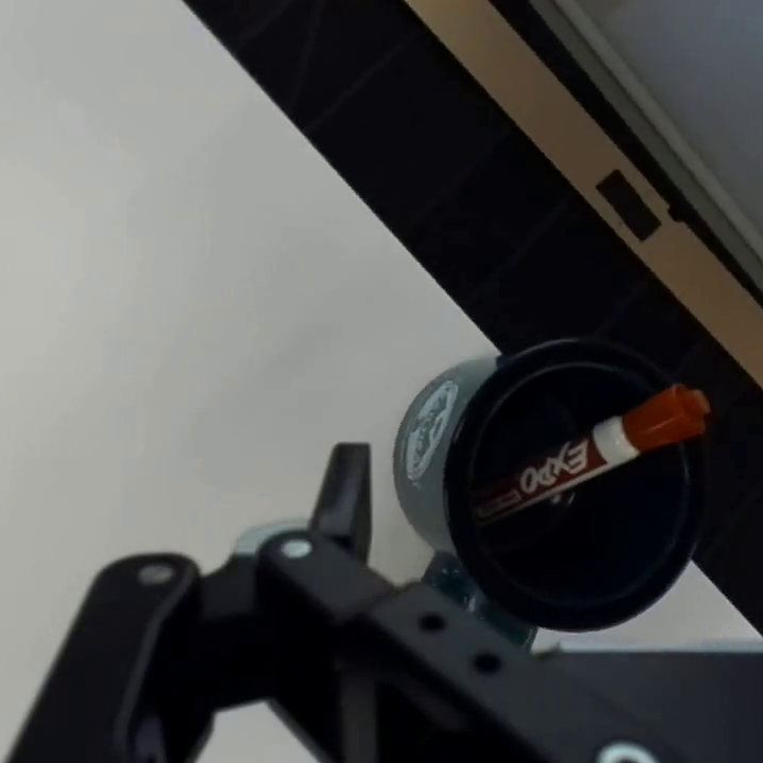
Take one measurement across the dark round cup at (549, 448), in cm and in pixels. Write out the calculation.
True span ≈ 9.6 cm
Edges: (549, 343), (549, 627)
Span in the image = 627 - 343 = 284 px
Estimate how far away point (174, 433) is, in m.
0.318
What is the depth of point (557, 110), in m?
1.220
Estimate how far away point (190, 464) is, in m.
0.321
